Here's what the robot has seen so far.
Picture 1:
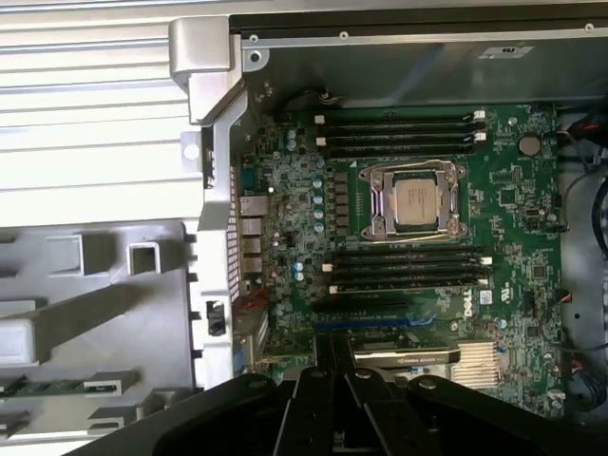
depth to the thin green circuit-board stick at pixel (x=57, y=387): 14 in.
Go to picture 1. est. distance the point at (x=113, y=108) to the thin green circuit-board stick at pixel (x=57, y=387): 11 in.
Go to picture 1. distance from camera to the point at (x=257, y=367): 11 in.
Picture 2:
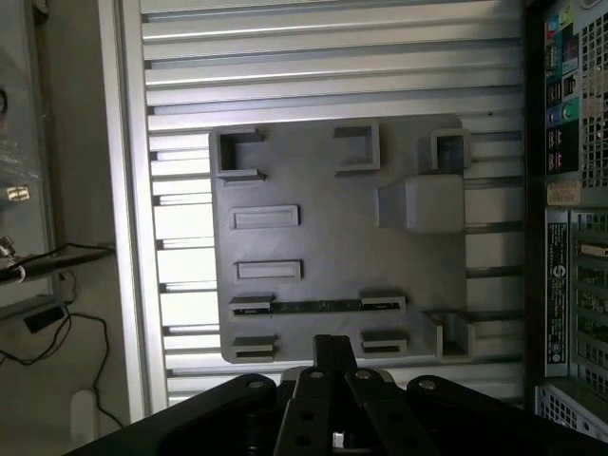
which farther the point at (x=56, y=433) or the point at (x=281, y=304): The point at (x=56, y=433).
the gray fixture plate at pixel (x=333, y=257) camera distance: 13 in.
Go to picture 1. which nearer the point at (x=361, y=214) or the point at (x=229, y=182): The point at (x=229, y=182).
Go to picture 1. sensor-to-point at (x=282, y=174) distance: 14 in.
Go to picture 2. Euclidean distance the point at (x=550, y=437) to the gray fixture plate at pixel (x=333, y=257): 10 in.
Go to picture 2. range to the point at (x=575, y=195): 11 in.
